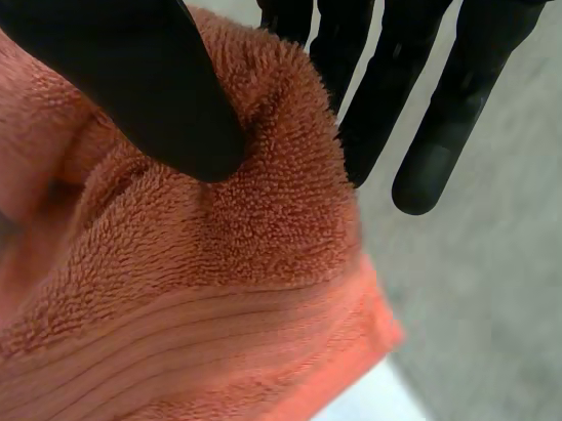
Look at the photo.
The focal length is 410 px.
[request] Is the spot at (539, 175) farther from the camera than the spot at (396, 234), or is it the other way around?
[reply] the spot at (396, 234)
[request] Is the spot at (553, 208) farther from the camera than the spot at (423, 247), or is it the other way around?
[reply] the spot at (423, 247)
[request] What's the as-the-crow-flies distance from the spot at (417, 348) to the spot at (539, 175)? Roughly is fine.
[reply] 300 mm
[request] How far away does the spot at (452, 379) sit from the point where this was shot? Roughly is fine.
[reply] 579 mm
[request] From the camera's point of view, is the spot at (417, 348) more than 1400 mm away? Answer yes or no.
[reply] no
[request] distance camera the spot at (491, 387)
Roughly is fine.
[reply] 555 mm
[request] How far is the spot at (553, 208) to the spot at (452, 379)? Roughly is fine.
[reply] 277 mm
